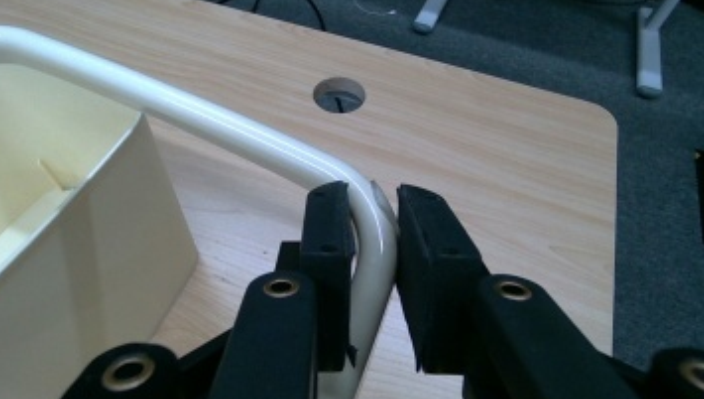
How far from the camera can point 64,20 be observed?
45.3 centimetres

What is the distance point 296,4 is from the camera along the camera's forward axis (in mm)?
1573

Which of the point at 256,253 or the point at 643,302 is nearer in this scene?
the point at 256,253

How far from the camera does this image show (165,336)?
0.28 m

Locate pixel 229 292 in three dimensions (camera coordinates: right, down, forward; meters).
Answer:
(-0.084, 0.064, 0.294)

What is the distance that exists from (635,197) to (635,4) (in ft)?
3.17

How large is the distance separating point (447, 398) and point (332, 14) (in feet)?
4.98

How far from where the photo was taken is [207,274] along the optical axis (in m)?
0.30

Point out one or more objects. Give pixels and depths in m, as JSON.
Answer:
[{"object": "bin", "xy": [64, 251], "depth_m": 0.171}]

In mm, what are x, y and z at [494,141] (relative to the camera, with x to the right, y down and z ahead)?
(126, -51, 385)

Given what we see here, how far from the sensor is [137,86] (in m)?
0.12

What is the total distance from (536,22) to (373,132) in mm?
1492

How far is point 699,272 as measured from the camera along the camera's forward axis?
105.8 cm

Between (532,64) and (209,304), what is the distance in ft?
4.76

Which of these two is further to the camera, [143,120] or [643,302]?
[643,302]

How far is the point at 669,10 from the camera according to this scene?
1485 mm

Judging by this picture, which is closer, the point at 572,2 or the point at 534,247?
the point at 534,247

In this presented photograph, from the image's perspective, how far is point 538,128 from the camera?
0.40 meters
